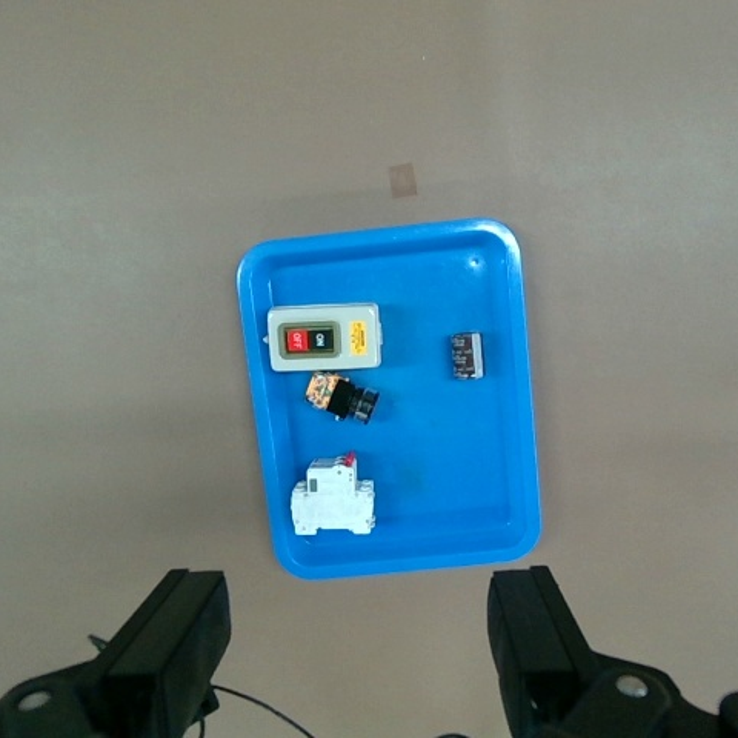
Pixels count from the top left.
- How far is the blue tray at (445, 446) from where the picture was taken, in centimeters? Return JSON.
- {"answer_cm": 60}
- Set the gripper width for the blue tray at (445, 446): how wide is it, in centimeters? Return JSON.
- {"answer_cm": 26}
